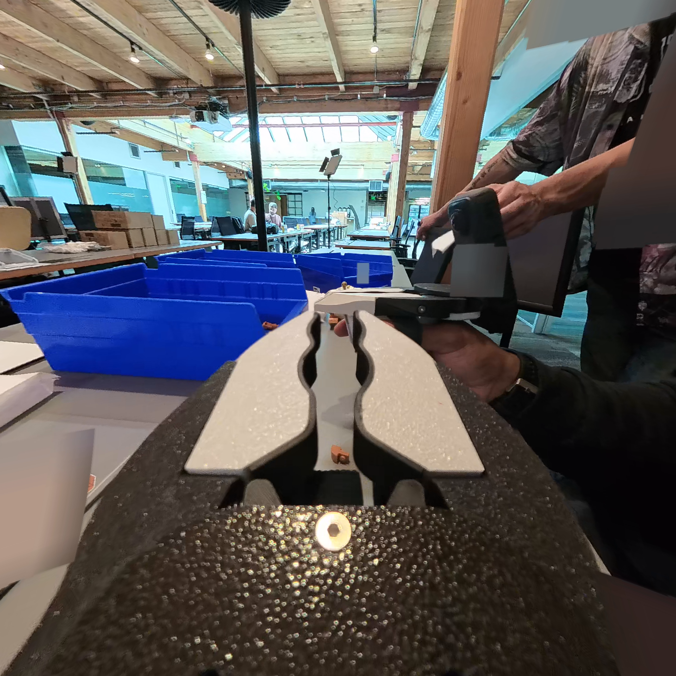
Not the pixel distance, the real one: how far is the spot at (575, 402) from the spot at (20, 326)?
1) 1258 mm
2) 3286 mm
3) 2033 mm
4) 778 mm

4)

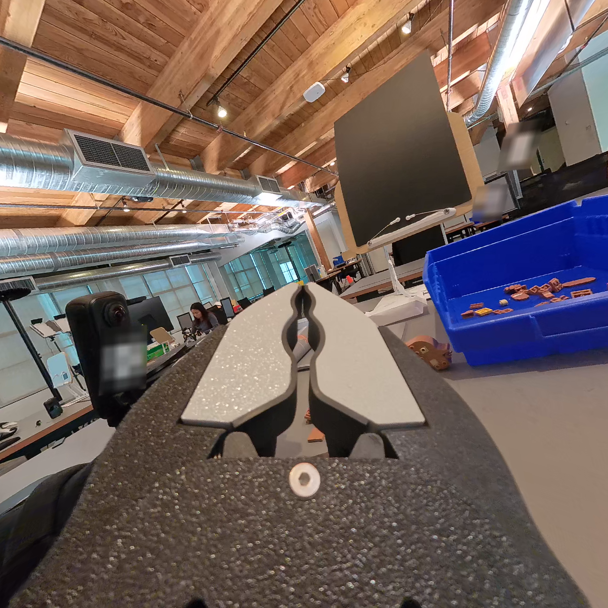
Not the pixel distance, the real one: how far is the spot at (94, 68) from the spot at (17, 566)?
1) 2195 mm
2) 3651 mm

2)

